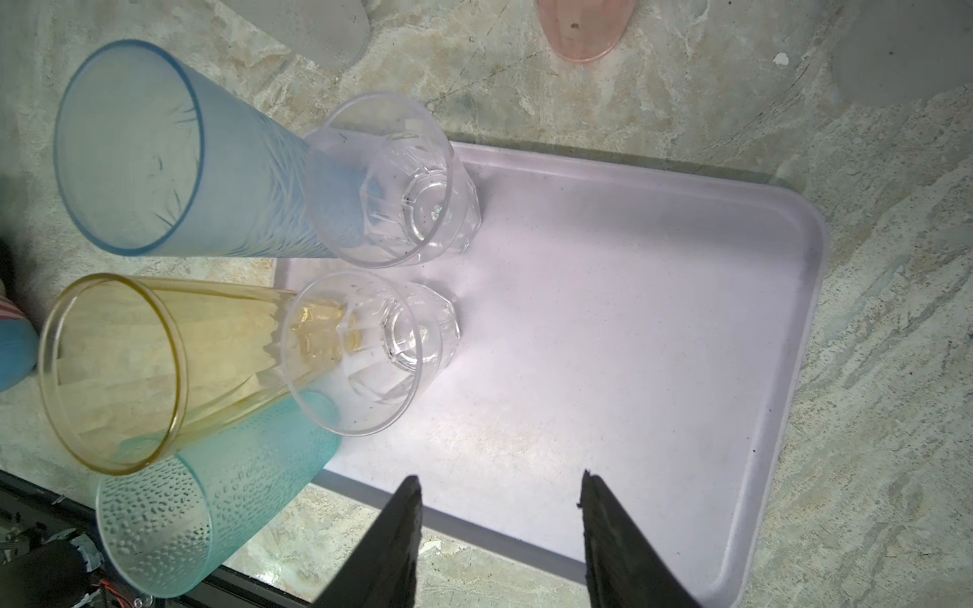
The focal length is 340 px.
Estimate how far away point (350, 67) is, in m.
0.274
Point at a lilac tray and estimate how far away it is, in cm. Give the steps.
Position in the image: (632, 315)
Edges: (523, 562), (624, 166)
Apparent span = √((624 − 523)² + (562 − 166)²) = 409 px
Physical span ≈ 27.6 cm
Depth = focal length × physical span ÷ apparent span = 340 × 27.6 ÷ 409 = 22.9 cm
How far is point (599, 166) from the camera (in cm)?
23.5
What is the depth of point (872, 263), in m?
0.208
